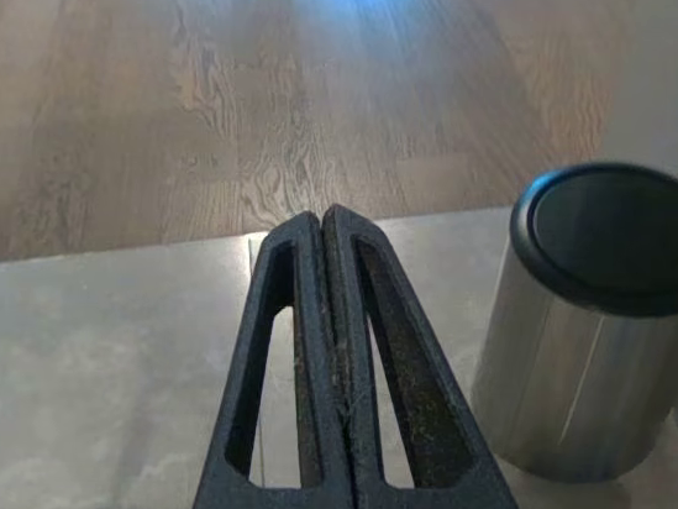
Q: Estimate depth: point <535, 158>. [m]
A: Roughly 1.261 metres
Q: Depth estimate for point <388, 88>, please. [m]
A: Roughly 1.392 metres
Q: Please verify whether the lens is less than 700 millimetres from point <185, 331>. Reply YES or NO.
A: NO
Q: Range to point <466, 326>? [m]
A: Roughly 1.060 metres
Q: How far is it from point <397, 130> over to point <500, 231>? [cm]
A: Roughly 26.6 centimetres
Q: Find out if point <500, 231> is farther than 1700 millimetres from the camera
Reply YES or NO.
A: NO
